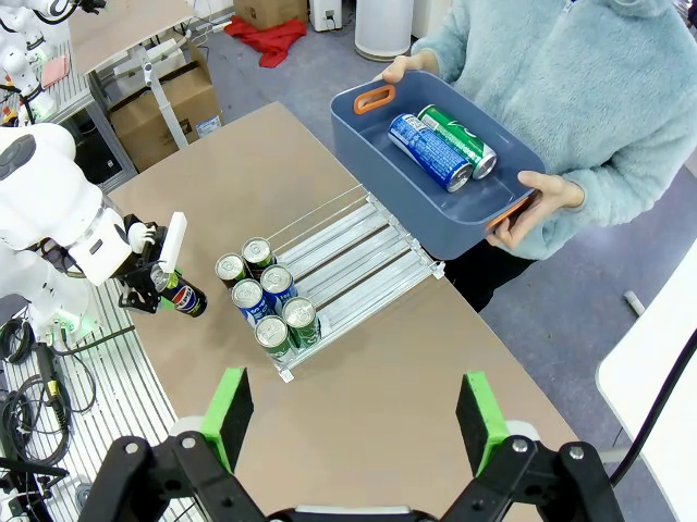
Operator: Do you have the blue can in sight? Write 1 for yes and 0 for no.
Robot: 1
Operator: what's the real distance the spot at (145, 106) to the green can at (457, 140)
It may not be in the frame, in which case answer "NOT_FOUND".
Robot: 6.3 feet
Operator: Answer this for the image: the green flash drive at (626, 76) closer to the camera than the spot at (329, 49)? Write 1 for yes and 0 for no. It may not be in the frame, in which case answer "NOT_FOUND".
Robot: NOT_FOUND
